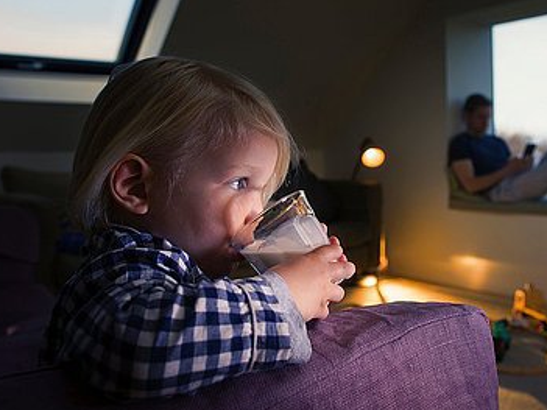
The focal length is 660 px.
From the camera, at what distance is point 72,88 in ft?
13.1

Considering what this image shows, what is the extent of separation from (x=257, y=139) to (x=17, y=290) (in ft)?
5.81

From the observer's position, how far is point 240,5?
3.75 m

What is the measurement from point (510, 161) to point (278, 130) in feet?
10.6

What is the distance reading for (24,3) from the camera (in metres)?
3.67

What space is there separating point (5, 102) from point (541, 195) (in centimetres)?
305

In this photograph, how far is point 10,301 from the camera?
2213 mm

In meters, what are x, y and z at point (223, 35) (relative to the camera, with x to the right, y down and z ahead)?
(-0.29, -1.01, 3.91)

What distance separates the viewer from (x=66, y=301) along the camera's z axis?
0.75 meters

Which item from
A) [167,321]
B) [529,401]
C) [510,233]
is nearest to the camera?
[167,321]

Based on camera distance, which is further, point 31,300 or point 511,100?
point 511,100

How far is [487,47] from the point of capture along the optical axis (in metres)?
4.21

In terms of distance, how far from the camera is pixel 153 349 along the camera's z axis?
1.84 feet

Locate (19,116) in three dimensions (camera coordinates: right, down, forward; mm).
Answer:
(-1438, -511, 3917)

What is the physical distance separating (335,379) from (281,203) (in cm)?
23

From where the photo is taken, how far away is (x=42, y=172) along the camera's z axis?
3.90 metres

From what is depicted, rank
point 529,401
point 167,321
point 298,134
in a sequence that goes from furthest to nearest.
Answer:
point 298,134, point 529,401, point 167,321

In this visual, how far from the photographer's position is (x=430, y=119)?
4.19 meters

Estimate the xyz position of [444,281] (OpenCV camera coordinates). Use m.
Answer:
(1.10, 0.49, 4.15)

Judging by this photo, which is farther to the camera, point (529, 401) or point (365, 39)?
point (365, 39)

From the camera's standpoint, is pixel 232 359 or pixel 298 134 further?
pixel 298 134

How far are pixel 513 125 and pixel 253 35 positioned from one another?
6.00ft

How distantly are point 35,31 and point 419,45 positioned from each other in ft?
7.66
